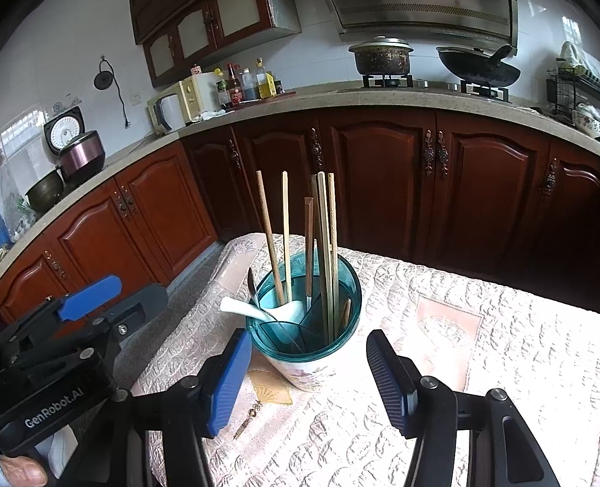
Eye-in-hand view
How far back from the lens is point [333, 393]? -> Approx. 26.6 cm
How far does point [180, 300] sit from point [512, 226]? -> Approx. 155.9 cm
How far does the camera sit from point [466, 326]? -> Approx. 27.2 cm
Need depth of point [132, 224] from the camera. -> Approx. 99.7 cm
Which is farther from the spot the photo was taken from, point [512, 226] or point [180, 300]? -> Point [180, 300]
